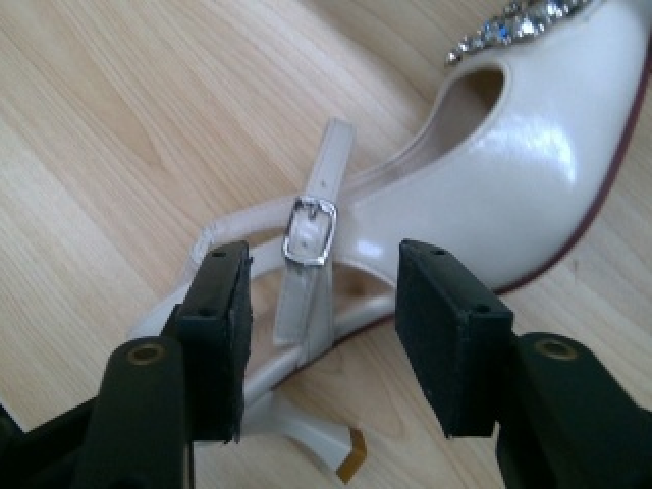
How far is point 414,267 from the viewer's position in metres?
0.092

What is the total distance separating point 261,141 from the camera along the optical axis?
0.643ft

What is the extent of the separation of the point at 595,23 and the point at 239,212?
0.142 meters

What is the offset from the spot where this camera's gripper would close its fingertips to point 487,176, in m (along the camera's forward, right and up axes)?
(0.032, 0.052, 0.028)

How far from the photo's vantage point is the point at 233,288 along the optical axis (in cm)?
8.2

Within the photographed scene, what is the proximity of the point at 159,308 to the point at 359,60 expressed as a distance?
141mm

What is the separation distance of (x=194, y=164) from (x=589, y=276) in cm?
17.7

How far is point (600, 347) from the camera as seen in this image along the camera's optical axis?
7.63 inches

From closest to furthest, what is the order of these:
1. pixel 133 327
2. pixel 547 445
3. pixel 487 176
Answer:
pixel 547 445, pixel 487 176, pixel 133 327

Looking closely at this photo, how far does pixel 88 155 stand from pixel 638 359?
0.826 feet

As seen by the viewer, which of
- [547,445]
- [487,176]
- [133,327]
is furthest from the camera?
[133,327]

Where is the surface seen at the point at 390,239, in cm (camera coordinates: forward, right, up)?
(13.4, 1.9, 0.2)

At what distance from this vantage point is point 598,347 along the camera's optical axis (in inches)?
7.63

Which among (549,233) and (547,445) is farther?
(549,233)

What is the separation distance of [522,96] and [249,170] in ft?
0.357

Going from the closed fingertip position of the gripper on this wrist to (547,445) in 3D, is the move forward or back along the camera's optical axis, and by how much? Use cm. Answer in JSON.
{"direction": "back", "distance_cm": 5.4}

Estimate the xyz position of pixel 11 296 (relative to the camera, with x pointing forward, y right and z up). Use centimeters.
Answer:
(18.3, -13.9, -2.3)

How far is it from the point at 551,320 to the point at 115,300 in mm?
186

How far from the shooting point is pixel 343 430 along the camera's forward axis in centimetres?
17.3

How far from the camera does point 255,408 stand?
13.7 centimetres

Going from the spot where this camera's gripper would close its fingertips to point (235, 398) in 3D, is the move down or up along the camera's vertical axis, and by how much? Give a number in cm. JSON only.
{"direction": "down", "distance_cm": 2.1}

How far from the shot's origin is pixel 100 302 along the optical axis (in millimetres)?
185

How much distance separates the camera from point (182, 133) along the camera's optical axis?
7.64 inches

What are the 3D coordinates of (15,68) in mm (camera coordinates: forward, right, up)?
(192, -144, 82)

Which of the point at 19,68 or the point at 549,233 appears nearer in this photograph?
the point at 549,233

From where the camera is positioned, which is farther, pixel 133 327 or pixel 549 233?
pixel 133 327

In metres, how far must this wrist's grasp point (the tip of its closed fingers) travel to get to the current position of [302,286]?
0.018
